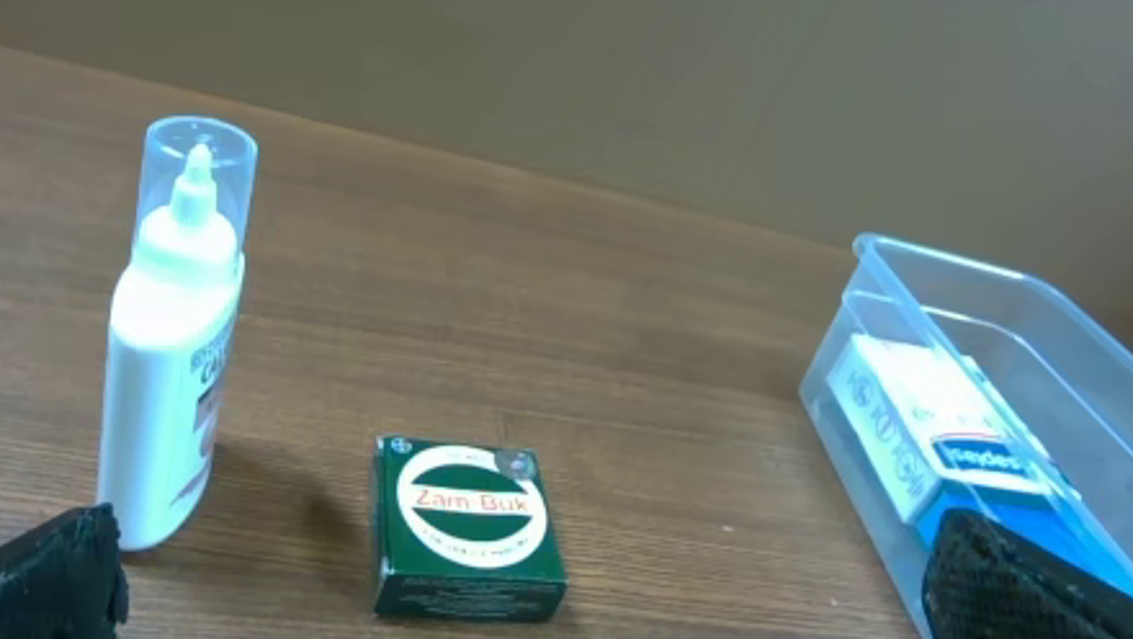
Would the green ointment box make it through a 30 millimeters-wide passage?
No
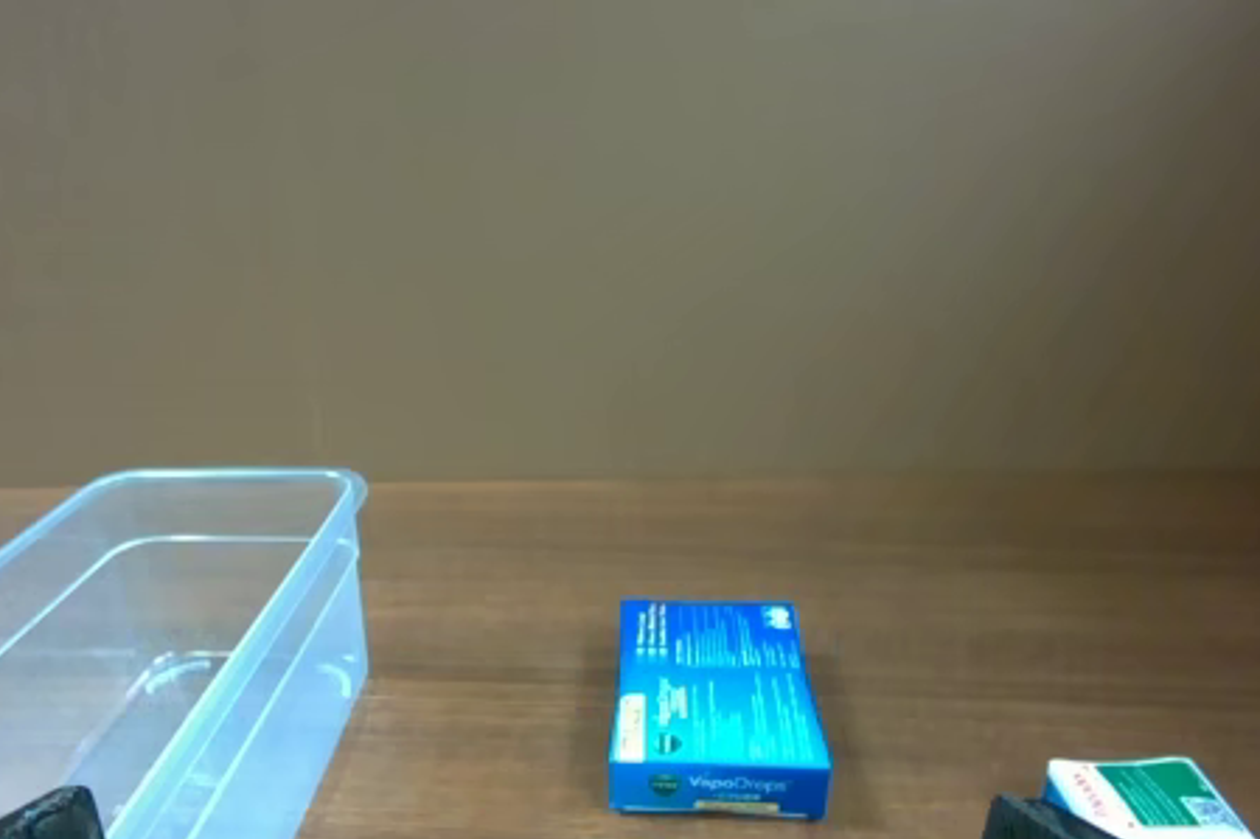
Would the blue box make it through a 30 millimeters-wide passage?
No
